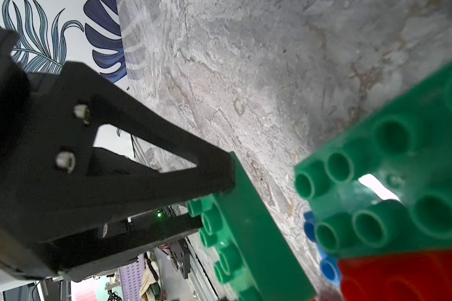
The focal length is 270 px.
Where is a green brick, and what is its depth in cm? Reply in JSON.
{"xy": [257, 265], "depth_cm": 9.6}
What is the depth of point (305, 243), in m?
0.157
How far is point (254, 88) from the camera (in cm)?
16.7
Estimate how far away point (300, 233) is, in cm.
15.9
